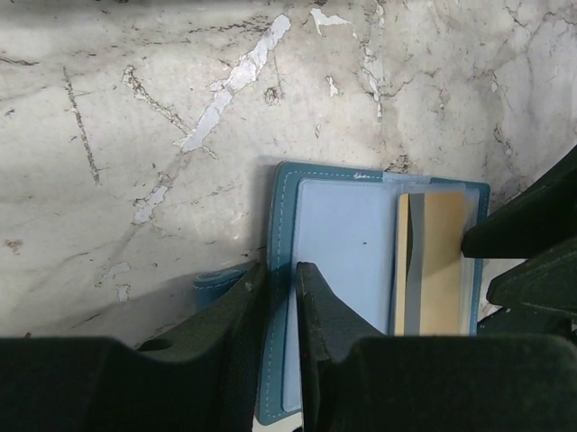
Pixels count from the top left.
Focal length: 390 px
### camera to the surface at (529, 201) distance pls
[A] 404mm
[B] 835mm
[C] 196mm
C

### From the camera, how far is the surface at (493, 43)?
[A] 924mm
[B] 452mm
[C] 108mm
[D] 221mm
D

### What's the camera's distance to the surface at (231, 273)?
[A] 87mm
[B] 53mm
[C] 143mm
C

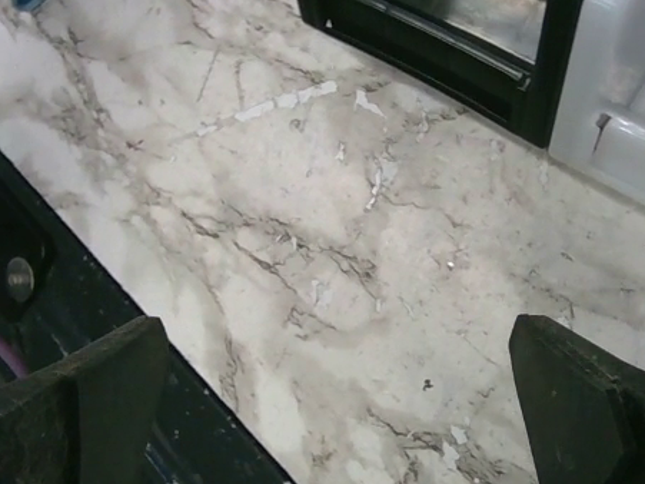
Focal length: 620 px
### camera to the surface at (315, 421) distance pls
[A] 863mm
[B] 183mm
[C] 514mm
[D] 307mm
D

### From the camera, how far is the surface at (419, 478)?
[A] 394mm
[B] 276mm
[C] 561mm
[D] 800mm
B

### What's the camera's distance to the surface at (176, 232)?
[A] 355mm
[B] 213mm
A

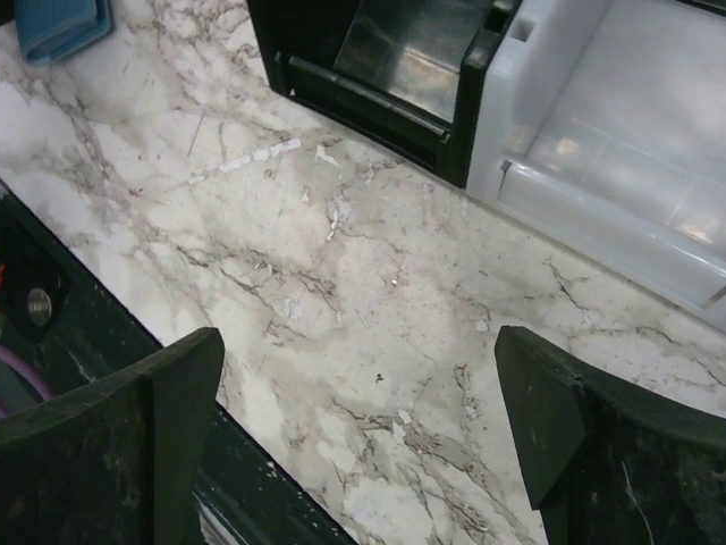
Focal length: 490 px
### camera to the surface at (115, 413) distance pls
[A] 486mm
[B] 276mm
[C] 156mm
[D] 89mm
D

### From the camera, how far is the surface at (506, 100)?
[A] 37mm
[B] 170mm
[C] 62mm
[D] 102mm
B

### What's the camera's distance to the surface at (515, 344)?
[A] 213mm
[B] 347mm
[C] 131mm
[D] 80mm
C

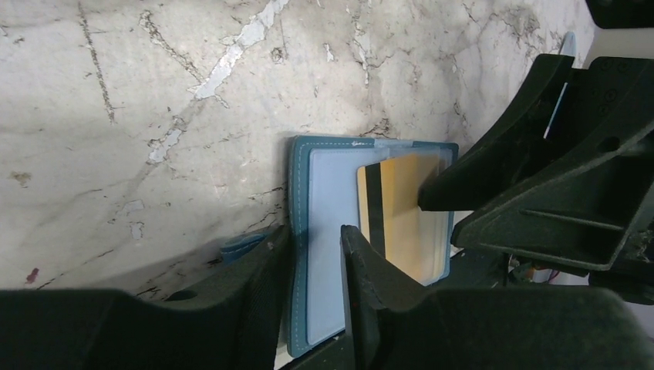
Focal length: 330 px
### camera to the surface at (627, 50) distance pls
[A] 369mm
[B] 188mm
B

### From the camera, how far is the surface at (529, 336)?
[A] 20mm
[B] 12mm
[C] 48mm
[D] 31mm
D

### What's the camera's distance to the surface at (434, 143)?
[A] 227mm
[B] 412mm
[C] 125mm
A

